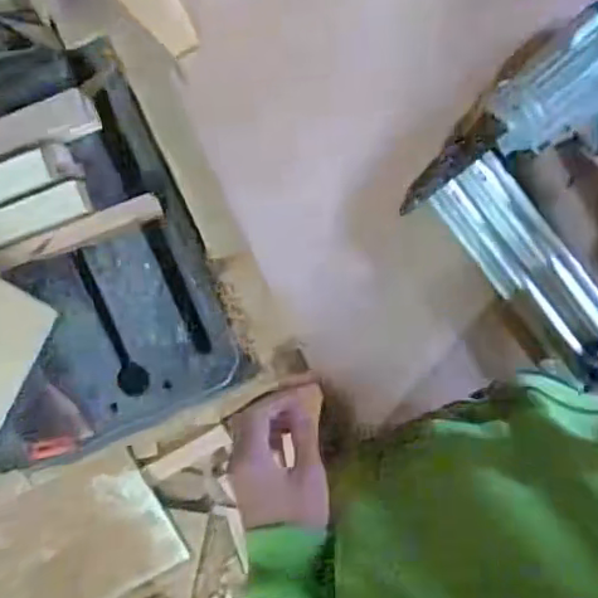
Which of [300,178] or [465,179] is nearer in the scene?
[465,179]

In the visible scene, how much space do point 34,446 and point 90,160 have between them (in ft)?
0.827

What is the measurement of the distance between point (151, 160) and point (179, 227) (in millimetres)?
69

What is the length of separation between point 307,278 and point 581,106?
0.252 meters

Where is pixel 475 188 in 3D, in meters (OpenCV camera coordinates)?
(0.135, -0.084, 0.554)

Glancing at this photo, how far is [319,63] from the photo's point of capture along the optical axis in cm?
61.0

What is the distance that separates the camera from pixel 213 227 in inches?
24.79

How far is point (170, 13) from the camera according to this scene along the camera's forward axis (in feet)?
1.893

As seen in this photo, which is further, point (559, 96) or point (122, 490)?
point (122, 490)

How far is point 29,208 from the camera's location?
2.013 feet

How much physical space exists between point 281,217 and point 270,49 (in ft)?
0.446

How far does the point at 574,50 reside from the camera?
1.672 ft

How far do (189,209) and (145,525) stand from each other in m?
0.865

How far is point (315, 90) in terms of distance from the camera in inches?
24.02

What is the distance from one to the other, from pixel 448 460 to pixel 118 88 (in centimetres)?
42.2

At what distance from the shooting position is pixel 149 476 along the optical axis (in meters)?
1.319

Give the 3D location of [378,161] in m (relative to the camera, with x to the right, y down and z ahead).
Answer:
(0.067, -0.114, 0.611)

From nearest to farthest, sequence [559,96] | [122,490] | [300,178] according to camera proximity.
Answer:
[559,96], [300,178], [122,490]

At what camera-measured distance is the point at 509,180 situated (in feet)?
1.809

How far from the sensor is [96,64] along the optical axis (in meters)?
0.638

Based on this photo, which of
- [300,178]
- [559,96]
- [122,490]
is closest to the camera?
[559,96]

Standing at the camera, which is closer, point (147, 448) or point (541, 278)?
point (541, 278)

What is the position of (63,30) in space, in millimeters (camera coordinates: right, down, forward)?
(-198, -225, 634)
